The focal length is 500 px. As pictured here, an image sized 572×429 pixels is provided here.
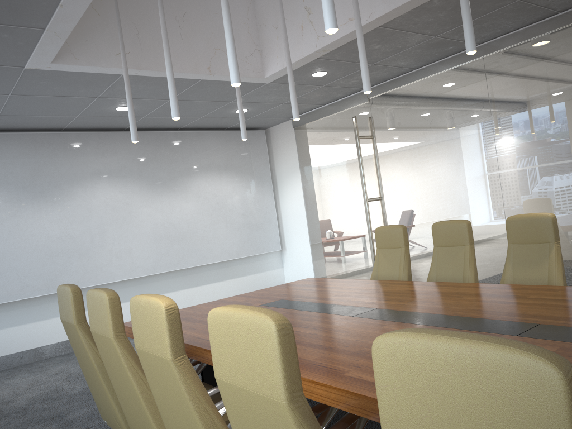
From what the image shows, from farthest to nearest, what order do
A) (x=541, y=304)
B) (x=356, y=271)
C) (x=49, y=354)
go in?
(x=356, y=271), (x=49, y=354), (x=541, y=304)

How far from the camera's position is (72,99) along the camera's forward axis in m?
6.31

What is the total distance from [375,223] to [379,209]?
254 millimetres

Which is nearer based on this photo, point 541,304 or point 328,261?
point 541,304

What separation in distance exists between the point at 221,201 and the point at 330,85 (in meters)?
3.20

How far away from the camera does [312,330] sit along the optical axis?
10.9 ft

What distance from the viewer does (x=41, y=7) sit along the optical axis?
12.4ft

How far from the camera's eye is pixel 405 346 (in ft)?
3.46

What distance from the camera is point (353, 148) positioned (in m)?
8.35

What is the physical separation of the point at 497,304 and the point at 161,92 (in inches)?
195

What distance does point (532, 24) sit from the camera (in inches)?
227

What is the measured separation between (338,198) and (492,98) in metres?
3.22

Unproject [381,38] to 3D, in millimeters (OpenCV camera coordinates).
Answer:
(1076, -1980, 5565)

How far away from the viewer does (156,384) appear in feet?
7.77

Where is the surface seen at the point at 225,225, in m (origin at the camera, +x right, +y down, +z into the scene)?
(-1.14, 0.22, 9.39)

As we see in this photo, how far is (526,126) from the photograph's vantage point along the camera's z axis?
601 cm

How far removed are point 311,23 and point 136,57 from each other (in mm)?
2005

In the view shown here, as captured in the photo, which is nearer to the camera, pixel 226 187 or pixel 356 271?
pixel 356 271

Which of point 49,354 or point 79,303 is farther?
point 49,354

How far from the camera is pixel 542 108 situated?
19.1 ft

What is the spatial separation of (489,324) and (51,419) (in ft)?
13.9

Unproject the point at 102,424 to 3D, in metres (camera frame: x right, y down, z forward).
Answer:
(-1.69, 1.93, 4.57)

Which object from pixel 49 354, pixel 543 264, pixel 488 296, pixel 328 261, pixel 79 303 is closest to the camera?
pixel 79 303
